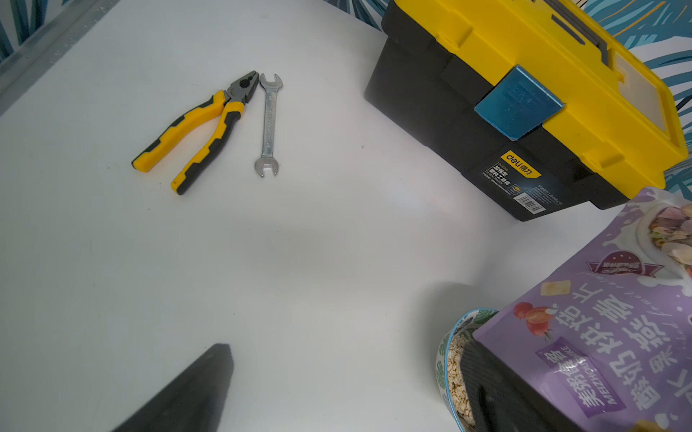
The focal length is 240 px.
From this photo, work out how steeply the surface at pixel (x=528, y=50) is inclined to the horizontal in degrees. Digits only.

76

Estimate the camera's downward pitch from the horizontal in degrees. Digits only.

61

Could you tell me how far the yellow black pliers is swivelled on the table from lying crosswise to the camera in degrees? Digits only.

63

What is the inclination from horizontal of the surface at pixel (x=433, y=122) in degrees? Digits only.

84

